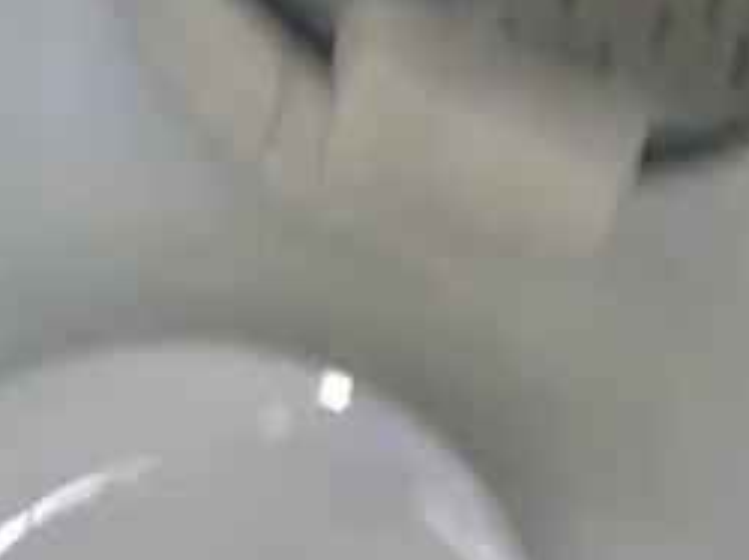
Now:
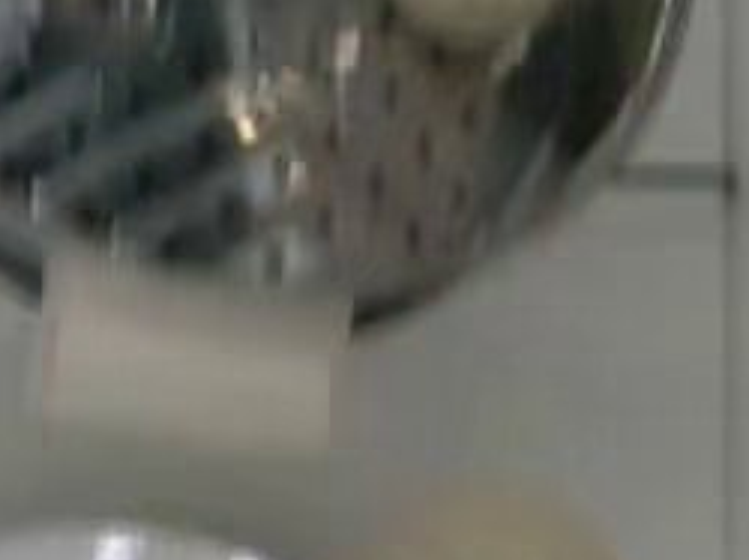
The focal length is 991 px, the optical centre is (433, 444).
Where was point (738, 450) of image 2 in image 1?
out of view
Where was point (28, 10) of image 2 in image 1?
out of view
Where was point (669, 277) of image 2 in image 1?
out of view
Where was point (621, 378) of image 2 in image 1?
out of view
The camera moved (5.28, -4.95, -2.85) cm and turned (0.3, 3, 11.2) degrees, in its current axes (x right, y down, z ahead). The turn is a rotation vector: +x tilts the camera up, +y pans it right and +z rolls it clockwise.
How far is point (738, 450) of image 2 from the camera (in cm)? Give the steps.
In image 1: out of view, so can't triangulate
Depth ≈ 56.9 cm
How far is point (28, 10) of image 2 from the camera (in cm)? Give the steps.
In image 1: out of view, so can't triangulate
Depth ≈ 31.4 cm
